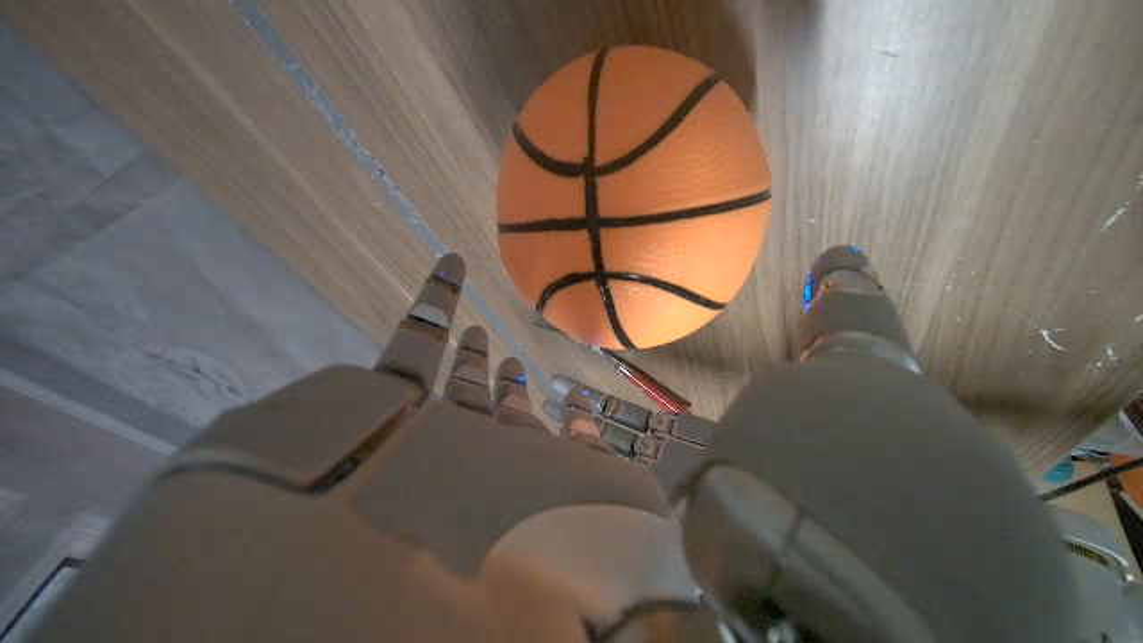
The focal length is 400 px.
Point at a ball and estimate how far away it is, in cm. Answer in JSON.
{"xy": [636, 197], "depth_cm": 12.2}
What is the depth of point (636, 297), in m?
0.136
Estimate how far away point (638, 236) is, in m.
0.125
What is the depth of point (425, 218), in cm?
32.2
